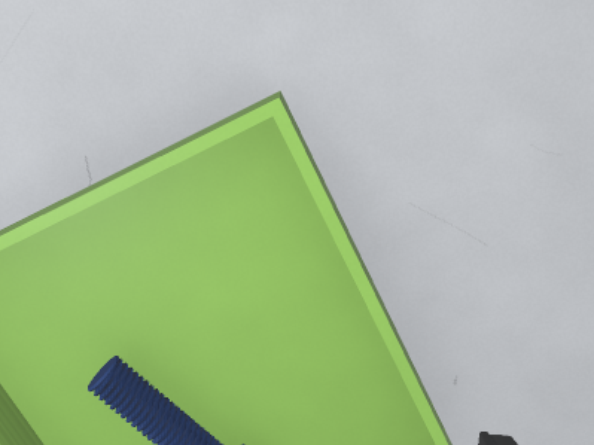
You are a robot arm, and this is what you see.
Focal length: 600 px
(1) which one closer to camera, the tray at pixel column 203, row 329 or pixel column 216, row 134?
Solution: Pixel column 216, row 134.
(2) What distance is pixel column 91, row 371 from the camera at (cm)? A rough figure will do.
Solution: Roughly 17 cm.
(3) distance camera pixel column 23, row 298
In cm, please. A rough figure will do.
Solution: Roughly 16 cm.
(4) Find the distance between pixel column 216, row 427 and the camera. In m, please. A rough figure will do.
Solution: Roughly 0.18 m.
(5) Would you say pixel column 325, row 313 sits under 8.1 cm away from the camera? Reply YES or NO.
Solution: NO.
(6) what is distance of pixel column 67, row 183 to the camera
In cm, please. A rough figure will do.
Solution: Roughly 16 cm.
